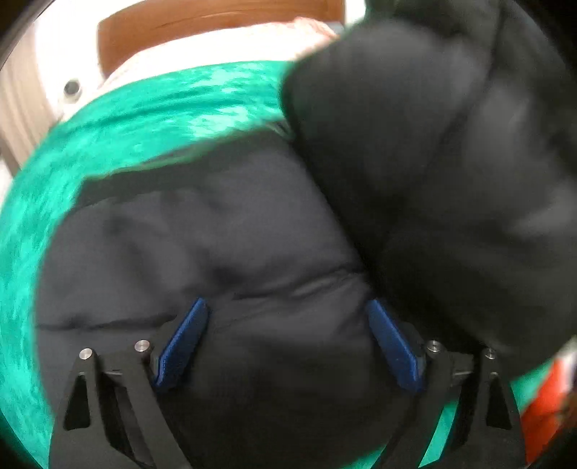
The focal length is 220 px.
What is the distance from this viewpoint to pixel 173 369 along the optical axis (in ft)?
0.198

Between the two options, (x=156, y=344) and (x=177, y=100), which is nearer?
(x=156, y=344)

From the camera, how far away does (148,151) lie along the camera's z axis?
0.310 meters

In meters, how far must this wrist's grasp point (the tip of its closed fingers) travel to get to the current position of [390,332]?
0.067

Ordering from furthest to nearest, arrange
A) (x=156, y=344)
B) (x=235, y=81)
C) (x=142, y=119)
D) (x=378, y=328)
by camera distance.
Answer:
1. (x=235, y=81)
2. (x=142, y=119)
3. (x=378, y=328)
4. (x=156, y=344)

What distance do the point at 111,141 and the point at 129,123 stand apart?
0.074 meters

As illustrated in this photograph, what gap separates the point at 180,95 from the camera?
0.453 meters

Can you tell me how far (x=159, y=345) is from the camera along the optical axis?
0.064 meters

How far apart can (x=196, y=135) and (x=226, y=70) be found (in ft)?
1.662

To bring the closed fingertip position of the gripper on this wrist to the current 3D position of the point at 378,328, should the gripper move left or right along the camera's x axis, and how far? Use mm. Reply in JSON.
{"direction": "right", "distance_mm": 45}

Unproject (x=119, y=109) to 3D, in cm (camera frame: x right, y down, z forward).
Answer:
(-46.5, -35.8, 41.8)

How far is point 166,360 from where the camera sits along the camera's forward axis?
58mm

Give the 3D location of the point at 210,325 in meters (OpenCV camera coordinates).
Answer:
(-0.036, 0.043, 0.099)

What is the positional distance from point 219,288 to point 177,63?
3.855 feet

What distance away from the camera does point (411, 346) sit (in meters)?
0.065

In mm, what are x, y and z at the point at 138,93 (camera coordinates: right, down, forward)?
(-471, -464, 491)

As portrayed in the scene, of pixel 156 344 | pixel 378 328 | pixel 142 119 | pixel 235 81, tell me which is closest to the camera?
pixel 156 344

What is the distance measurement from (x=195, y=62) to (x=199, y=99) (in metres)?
0.621

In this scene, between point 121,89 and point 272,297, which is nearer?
point 272,297

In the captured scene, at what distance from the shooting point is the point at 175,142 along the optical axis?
1.077 feet

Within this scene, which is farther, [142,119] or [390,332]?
[142,119]

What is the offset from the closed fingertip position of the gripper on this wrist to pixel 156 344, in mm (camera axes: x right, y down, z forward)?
(-45, 4, -67)

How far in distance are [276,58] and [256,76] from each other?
0.428 meters

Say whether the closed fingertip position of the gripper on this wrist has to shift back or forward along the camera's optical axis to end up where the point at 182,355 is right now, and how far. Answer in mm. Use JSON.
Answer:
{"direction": "back", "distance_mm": 60}

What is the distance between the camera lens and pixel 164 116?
1.274ft

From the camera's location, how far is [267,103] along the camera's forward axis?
1.387ft

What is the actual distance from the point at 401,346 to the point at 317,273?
0.060m
